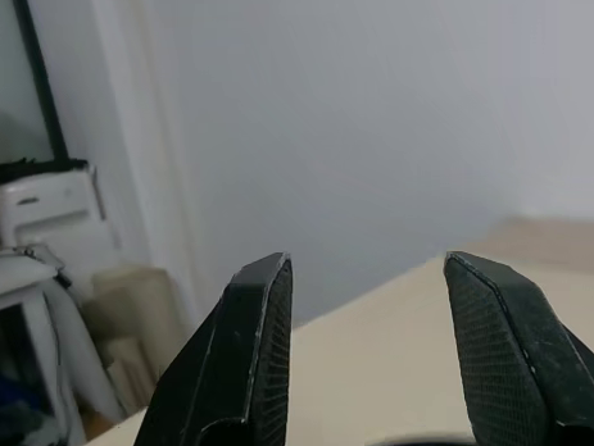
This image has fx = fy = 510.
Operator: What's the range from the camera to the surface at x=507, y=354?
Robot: Looks like 68 mm.
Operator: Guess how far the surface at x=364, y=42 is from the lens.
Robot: 848 mm, roughly.
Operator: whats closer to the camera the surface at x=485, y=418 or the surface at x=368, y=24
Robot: The surface at x=485, y=418, by the look of it.
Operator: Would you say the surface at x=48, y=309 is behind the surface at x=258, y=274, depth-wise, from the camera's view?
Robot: Yes
